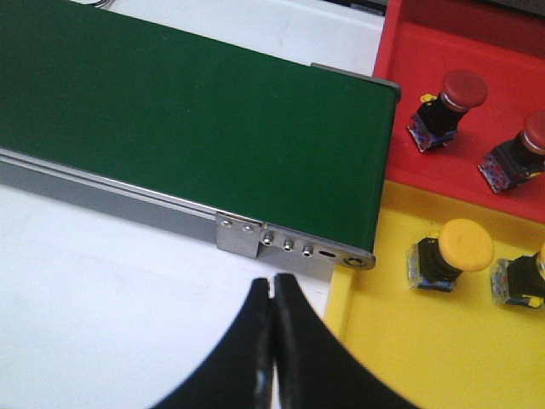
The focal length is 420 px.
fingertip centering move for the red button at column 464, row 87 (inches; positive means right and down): [+6, -1]
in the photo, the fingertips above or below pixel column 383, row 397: above
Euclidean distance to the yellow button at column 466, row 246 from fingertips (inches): 8
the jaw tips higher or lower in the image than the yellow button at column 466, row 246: lower
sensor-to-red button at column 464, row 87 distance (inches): 14
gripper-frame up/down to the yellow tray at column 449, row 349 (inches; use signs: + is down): +6
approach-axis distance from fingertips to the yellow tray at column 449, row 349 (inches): 6
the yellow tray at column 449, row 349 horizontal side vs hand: right
